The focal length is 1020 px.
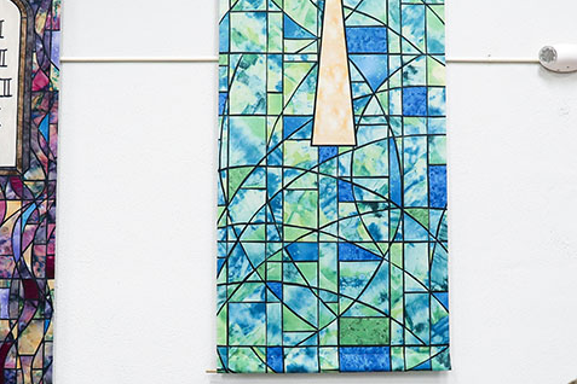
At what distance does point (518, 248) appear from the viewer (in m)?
4.05

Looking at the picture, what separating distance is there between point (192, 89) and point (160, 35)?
26 cm

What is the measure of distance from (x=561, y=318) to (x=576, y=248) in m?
0.29

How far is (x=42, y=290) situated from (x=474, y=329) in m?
1.70

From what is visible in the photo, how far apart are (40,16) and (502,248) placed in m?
2.08

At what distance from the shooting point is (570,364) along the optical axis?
13.0 feet

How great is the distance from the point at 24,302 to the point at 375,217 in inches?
55.6

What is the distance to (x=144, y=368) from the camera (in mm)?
3974

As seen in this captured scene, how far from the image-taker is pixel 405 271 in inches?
156

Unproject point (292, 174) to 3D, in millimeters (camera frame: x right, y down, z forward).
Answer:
(15, -68, 4054)

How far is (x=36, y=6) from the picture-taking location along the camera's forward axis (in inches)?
166

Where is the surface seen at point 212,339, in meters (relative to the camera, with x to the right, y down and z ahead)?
(-0.30, 0.58, 3.99)

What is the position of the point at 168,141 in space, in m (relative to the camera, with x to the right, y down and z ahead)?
(-0.48, -0.20, 4.14)

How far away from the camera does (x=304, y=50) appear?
4.15 metres

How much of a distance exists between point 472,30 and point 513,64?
0.71 feet

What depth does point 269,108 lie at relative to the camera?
13.5 feet

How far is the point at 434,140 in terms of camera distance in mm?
4072

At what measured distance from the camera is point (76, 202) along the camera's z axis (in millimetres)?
4108
